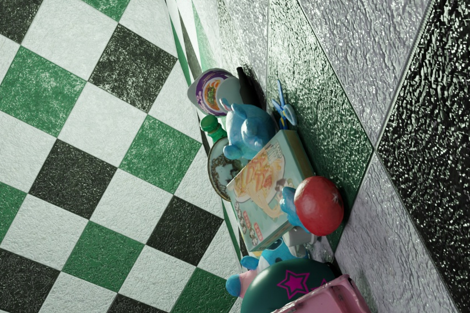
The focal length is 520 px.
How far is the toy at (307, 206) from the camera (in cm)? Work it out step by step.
Endpoints: (280, 206), (343, 206)
Real span ≈ 9.7 cm
Span in the image = 343 - 280 = 63 px
Depth = focal length * real span / span in the image = 520 * 9.7 / 63 = 80.1 cm
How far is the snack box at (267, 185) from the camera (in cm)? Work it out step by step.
Endpoints: (293, 130), (248, 251)
Real span ≈ 23.0 cm
Span in the image = sqrt((293 - 248)^2 + (251 - 130)^2) = 129 px
Depth = focal length * real span / span in the image = 520 * 23.0 / 129 = 92.7 cm
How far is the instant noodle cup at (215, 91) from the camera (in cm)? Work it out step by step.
Endpoints: (187, 95), (241, 95)
Real span ≈ 12.7 cm
Span in the image = 241 - 187 = 54 px
Depth = focal length * real span / span in the image = 520 * 12.7 / 54 = 122.3 cm
